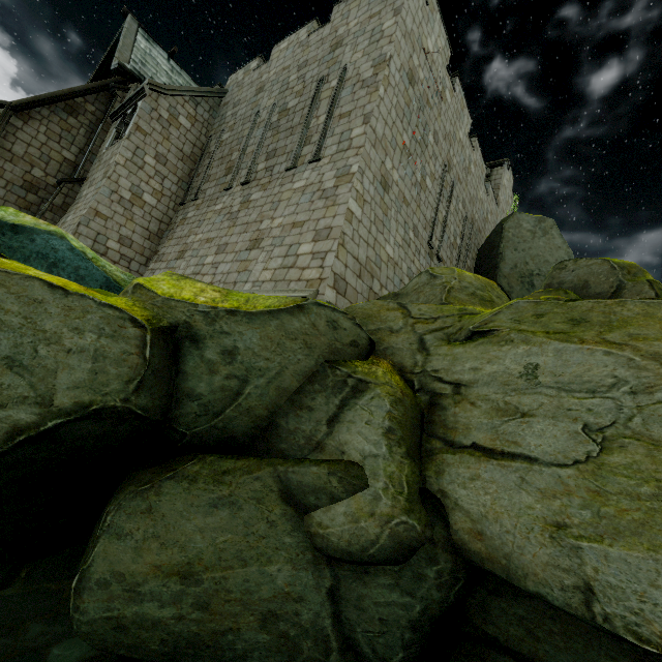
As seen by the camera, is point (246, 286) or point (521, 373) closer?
point (521, 373)

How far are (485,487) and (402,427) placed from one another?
0.93 m

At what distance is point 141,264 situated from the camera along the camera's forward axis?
1291 centimetres

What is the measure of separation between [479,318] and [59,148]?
18.5 m

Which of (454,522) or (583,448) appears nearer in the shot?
(583,448)

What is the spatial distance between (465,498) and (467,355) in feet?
5.11

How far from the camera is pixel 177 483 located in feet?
10.6

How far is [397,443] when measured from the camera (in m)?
3.40

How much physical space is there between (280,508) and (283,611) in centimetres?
83

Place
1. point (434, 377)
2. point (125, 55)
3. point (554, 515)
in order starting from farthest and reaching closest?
1. point (125, 55)
2. point (434, 377)
3. point (554, 515)

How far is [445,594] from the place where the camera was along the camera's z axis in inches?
115

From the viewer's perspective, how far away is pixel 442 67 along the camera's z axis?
12008 millimetres

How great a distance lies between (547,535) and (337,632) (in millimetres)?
2113

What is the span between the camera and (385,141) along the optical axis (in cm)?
930

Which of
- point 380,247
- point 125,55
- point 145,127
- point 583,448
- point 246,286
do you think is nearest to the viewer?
point 583,448

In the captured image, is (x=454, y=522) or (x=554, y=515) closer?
(x=554, y=515)

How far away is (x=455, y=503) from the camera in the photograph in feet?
9.81

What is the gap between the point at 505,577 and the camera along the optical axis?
2520 millimetres

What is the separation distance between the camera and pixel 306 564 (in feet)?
10.2

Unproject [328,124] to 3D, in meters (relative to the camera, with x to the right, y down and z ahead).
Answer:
(-0.08, -6.20, 9.94)

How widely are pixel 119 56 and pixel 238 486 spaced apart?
2138 centimetres

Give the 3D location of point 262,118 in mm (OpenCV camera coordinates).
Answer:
(-2586, -7992, 12445)

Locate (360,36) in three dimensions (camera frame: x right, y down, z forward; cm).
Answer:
(92, -922, 1038)
